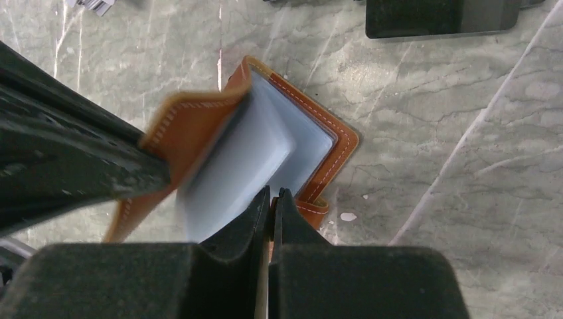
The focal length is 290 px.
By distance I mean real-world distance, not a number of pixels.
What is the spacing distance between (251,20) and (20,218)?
131mm

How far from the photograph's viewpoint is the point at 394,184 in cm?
14.2

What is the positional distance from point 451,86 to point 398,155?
0.04 meters

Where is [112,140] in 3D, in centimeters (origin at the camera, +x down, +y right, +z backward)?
(-0.6, -5.6, -9.2)

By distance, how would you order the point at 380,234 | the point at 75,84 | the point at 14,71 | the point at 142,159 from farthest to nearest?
the point at 75,84
the point at 380,234
the point at 142,159
the point at 14,71

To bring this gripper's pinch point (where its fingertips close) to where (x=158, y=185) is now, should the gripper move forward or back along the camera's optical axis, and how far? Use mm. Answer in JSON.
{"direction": "back", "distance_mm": 41}

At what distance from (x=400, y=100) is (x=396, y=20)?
0.113 ft

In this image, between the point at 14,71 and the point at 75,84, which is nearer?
the point at 14,71

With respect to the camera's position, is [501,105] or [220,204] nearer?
[501,105]

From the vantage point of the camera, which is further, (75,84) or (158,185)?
(75,84)

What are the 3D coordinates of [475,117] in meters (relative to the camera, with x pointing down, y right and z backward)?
(-0.017, 0.080, -0.121)

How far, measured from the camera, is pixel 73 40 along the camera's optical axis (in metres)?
0.22

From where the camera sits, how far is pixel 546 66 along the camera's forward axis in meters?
0.11

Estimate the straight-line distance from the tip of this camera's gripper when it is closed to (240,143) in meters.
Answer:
0.03

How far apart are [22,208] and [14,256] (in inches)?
14.67

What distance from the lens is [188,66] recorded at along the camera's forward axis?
0.18m

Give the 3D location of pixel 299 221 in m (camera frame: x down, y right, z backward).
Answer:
(0.021, 0.004, -0.097)

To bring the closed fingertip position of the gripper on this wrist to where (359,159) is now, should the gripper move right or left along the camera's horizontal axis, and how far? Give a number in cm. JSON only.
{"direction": "right", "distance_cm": 4.3}

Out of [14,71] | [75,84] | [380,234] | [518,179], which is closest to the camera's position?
[14,71]

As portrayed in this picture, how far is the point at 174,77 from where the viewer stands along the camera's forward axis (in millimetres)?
186

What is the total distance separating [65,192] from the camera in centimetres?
9.3

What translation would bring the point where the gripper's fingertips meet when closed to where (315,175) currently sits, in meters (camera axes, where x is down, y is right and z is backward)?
(-0.010, 0.021, -0.004)

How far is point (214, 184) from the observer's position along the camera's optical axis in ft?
0.52

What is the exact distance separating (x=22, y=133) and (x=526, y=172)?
0.17 metres

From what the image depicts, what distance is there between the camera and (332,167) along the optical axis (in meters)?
0.15

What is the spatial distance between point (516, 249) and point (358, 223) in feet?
0.23

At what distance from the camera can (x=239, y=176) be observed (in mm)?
145
